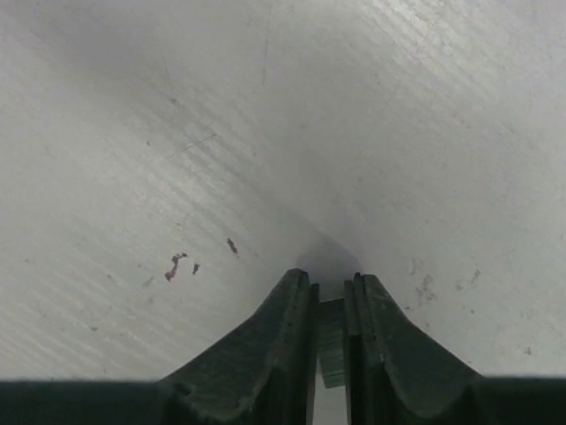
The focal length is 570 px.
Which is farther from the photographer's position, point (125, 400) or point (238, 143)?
point (238, 143)

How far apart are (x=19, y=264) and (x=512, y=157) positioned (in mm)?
131

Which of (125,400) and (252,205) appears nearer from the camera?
(125,400)

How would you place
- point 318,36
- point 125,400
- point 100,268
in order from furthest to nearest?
point 100,268 > point 318,36 > point 125,400

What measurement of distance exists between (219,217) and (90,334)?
0.050 meters

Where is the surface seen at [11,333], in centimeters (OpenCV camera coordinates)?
(-7.4, 3.3, 16.4)

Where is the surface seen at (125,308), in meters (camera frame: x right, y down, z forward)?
(-0.042, 0.026, 0.159)

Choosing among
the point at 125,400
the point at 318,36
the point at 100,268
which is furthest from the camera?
the point at 100,268

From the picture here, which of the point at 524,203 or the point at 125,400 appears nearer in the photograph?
the point at 125,400

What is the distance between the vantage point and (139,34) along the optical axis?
0.140 meters

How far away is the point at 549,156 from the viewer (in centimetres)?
13.8

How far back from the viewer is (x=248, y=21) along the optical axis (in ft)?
0.447

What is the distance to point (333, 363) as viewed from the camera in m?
0.153

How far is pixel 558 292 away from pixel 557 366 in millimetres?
22

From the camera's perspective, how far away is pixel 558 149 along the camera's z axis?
0.450 feet

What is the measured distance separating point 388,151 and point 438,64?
0.024 meters

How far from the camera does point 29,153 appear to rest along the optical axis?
150 millimetres

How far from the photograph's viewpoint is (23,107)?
14.7cm

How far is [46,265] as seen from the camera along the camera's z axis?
15.8 centimetres

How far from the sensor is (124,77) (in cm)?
14.3

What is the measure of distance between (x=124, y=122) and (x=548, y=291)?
118 millimetres

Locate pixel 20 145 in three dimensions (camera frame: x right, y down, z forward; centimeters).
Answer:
(-6.5, -1.7, 15.0)

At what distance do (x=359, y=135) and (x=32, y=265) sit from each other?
9.3cm
